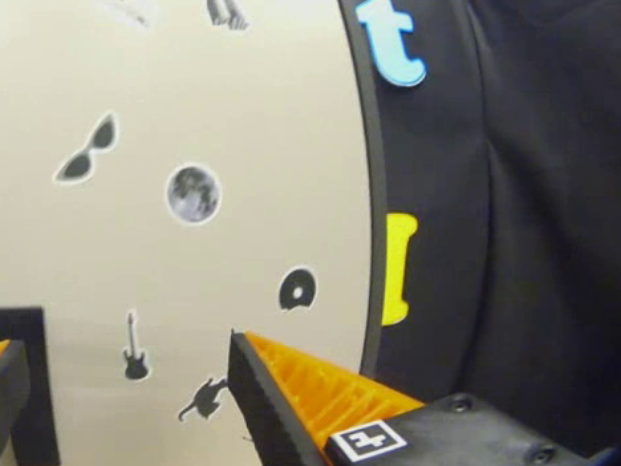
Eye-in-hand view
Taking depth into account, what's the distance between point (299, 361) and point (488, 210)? 1124 mm
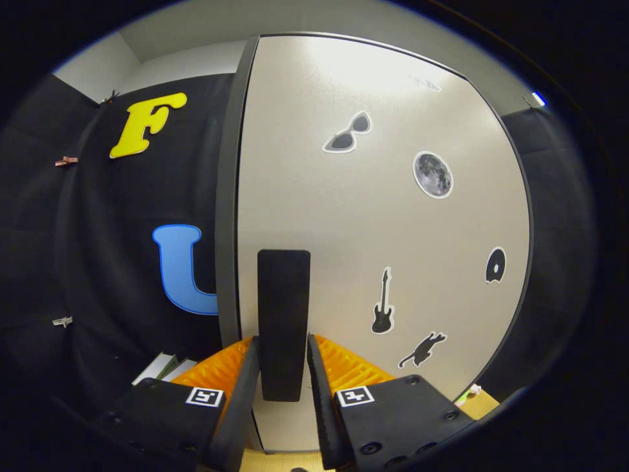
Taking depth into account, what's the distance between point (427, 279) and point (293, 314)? 109 mm
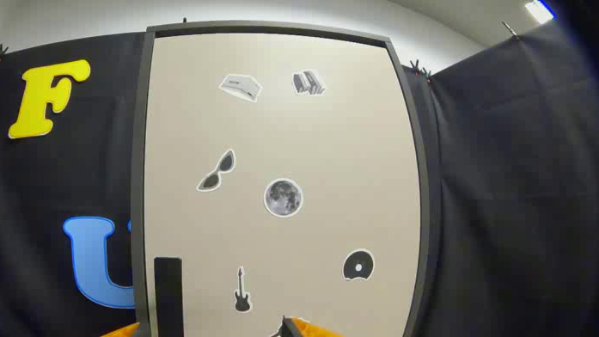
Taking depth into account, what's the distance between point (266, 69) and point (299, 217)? 212 mm
